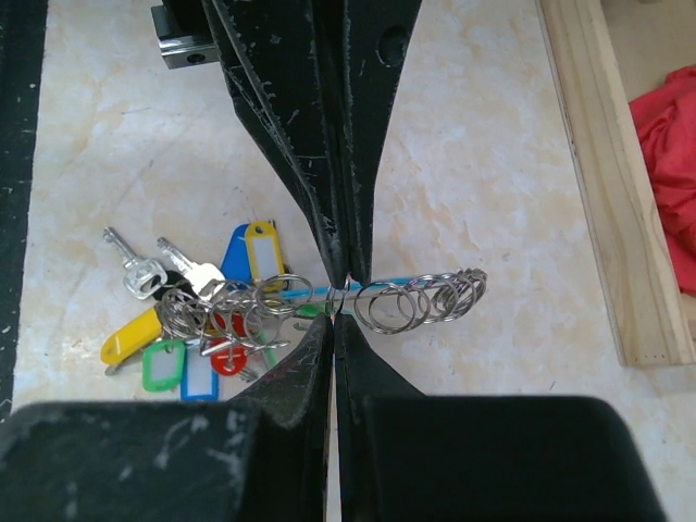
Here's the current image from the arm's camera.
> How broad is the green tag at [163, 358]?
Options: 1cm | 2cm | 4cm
2cm
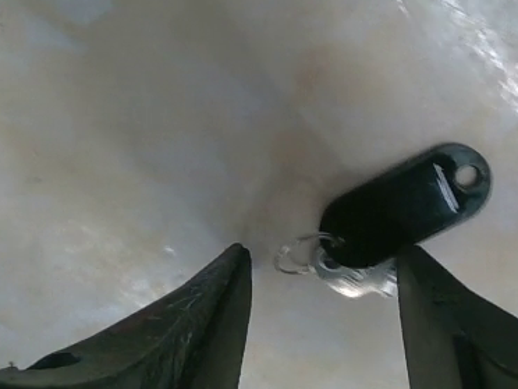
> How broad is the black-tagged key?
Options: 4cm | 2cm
2cm
